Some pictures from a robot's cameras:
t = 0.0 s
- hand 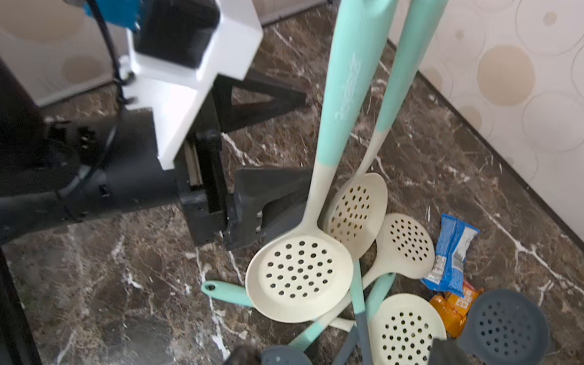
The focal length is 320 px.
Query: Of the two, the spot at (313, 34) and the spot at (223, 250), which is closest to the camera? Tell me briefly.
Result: The spot at (223, 250) is closer to the camera.
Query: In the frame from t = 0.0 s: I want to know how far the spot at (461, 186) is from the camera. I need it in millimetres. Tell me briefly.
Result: The spot at (461, 186) sits about 516 millimeters away.
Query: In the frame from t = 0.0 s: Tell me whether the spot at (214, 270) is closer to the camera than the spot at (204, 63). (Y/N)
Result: N
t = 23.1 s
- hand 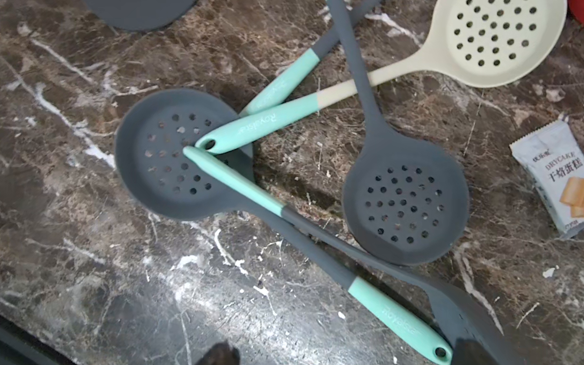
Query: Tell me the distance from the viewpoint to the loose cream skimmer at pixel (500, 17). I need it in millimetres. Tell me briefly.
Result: The depth is 246 millimeters.
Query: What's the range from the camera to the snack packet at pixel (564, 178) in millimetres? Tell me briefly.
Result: 227 millimeters from the camera.
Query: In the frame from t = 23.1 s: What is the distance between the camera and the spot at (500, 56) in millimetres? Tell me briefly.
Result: About 248 millimeters.
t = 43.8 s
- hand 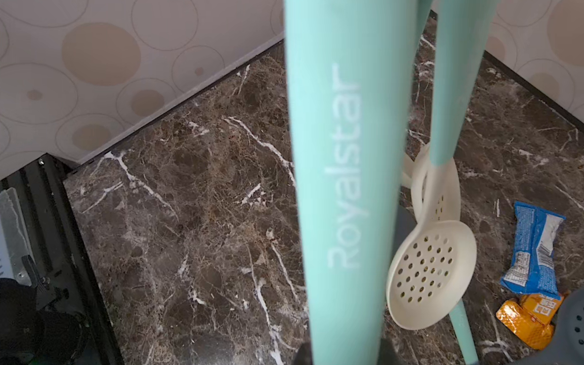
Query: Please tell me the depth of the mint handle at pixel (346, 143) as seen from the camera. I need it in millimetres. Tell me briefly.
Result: 51 millimeters from the camera.
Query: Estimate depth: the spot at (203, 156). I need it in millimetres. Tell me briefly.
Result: 558 millimeters from the camera.
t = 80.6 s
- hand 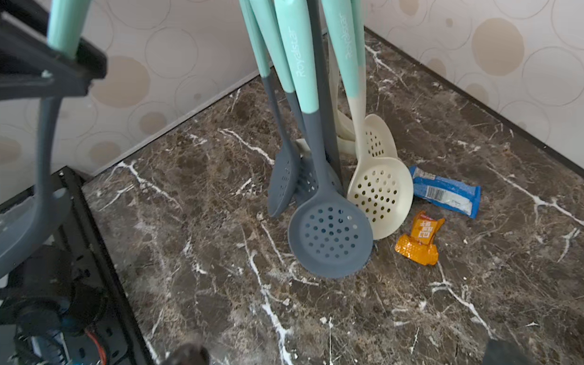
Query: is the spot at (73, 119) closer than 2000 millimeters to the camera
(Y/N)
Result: Y
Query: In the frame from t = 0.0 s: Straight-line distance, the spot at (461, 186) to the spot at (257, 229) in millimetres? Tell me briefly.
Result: About 437 millimeters, straight-line.
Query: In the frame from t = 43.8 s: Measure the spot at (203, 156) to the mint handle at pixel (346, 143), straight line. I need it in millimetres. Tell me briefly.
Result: Roughly 530 millimeters in a straight line.
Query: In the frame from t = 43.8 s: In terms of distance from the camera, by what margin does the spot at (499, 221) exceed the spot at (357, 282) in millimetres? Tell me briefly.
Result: Something like 337 millimeters.
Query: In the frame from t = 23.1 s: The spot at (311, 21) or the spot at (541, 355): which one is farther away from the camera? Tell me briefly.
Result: That would be the spot at (311, 21).
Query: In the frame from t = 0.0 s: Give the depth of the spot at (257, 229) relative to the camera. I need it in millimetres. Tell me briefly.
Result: It's about 220 millimeters away.
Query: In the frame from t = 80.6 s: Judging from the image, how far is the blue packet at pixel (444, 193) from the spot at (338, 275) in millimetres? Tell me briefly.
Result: About 244 millimeters apart.
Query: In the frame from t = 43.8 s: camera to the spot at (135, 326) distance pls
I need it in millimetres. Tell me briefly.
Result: The camera is 466 millimeters from the spot at (135, 326).
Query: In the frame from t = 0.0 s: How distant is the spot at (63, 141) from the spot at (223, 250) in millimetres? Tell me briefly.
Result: approx 301 millimeters
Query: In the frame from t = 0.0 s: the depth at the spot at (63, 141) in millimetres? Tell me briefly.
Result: It's about 190 millimeters away.
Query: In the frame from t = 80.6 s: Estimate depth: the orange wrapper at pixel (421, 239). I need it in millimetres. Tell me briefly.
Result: I'd estimate 471 millimeters.
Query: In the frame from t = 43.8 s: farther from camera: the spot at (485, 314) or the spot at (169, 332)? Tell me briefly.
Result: The spot at (169, 332) is the more distant one.
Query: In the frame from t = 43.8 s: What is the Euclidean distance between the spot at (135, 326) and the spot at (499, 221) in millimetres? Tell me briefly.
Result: I get 513 millimeters.
